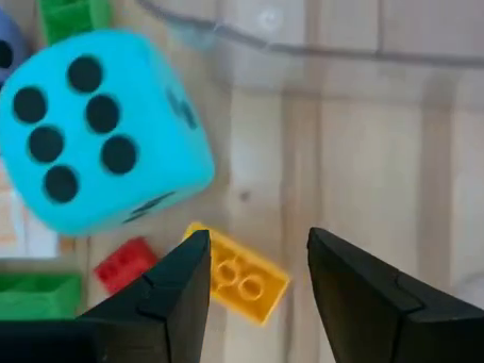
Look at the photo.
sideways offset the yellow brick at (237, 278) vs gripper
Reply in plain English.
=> Best guess: 0.8 cm to the left.
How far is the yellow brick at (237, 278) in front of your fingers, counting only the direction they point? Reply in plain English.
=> Estimated 7.0 cm.
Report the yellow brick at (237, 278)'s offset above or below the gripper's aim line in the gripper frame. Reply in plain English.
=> Offset is 5.9 cm down.
